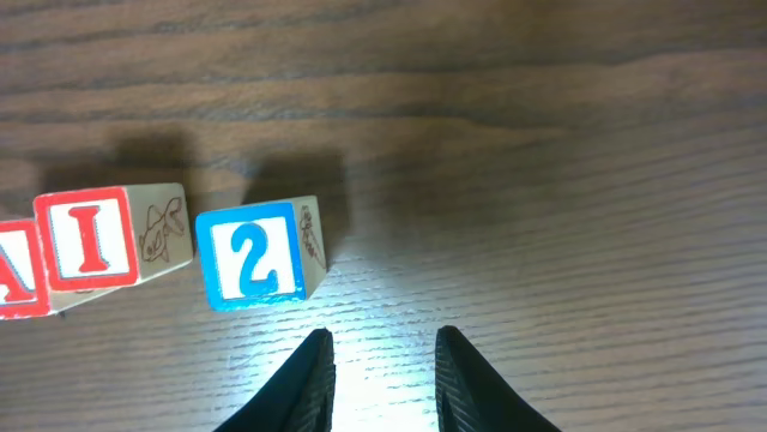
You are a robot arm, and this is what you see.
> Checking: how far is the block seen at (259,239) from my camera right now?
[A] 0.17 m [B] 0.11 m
B
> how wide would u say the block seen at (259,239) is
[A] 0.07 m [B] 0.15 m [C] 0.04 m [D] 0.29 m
C
